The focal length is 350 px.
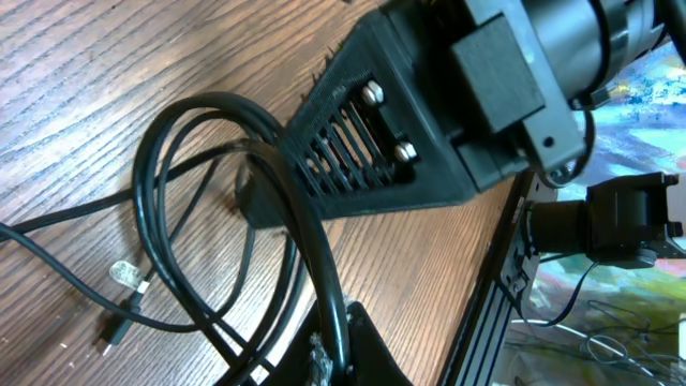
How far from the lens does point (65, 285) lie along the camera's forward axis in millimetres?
177

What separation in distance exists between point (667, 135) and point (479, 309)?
0.80 m

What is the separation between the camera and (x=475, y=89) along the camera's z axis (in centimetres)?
9.1

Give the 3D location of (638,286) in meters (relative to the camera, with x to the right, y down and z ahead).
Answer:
(1.031, 0.326, 1.206)

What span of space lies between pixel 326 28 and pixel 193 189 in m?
0.18

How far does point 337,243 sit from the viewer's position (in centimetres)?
28.6

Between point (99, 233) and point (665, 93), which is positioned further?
point (665, 93)

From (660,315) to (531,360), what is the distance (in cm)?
44.9

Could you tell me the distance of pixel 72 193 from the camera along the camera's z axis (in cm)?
18.2

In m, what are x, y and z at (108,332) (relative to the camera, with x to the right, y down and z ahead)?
(-0.126, 0.074, 0.184)

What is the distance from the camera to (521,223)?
0.42 meters

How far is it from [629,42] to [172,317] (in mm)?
250

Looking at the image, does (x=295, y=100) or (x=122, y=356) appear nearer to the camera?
(x=122, y=356)

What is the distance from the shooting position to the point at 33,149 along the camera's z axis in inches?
6.87

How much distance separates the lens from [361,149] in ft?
0.40

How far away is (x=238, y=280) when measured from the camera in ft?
0.76

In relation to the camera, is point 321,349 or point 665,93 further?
point 665,93

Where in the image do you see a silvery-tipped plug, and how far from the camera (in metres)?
(131, 303), 0.191 metres
